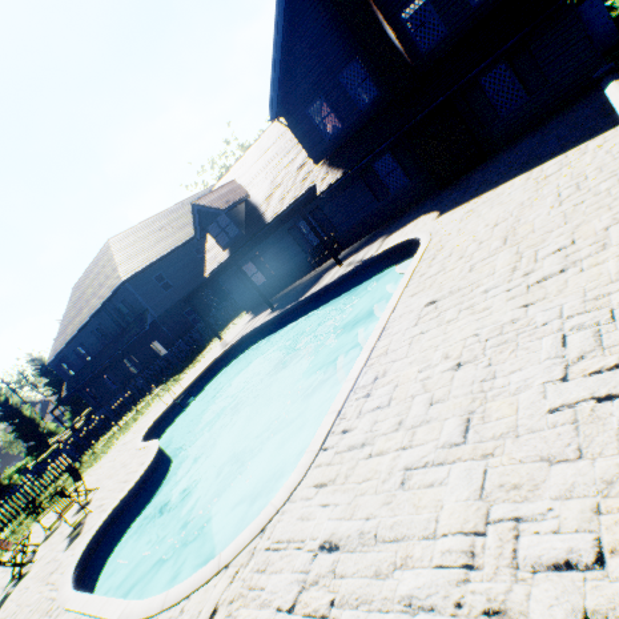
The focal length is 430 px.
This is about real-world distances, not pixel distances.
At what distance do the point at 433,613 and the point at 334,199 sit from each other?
18914mm

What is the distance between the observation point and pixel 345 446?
5.81 metres

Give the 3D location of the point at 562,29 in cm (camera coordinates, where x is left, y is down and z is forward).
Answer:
(-809, -895, 1413)

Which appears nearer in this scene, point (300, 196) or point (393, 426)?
point (393, 426)

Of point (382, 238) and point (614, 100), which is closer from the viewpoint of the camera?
point (614, 100)

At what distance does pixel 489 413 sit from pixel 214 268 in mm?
22917

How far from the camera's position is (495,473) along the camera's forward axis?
3.77 metres

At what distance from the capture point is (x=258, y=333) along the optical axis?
20.1 meters

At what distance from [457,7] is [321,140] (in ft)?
22.4

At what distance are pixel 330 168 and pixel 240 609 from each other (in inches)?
690

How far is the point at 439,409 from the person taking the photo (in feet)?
16.8

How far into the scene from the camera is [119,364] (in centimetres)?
3721

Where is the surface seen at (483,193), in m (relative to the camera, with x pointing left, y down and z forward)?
(-5.00, -3.31, 12.46)

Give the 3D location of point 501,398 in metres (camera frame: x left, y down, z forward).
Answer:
(-2.04, 0.96, 4.56)

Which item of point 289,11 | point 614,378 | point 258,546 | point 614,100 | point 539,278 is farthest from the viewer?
point 289,11

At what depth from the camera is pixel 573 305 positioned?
5.12m

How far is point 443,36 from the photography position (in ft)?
50.9

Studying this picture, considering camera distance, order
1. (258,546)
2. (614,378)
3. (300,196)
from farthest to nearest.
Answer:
(300,196) → (258,546) → (614,378)

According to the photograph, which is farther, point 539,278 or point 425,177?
point 425,177

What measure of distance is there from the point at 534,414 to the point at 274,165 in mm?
21830

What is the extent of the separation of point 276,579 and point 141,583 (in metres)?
7.92

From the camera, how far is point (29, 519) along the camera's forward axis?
1736cm

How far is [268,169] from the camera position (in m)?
24.1
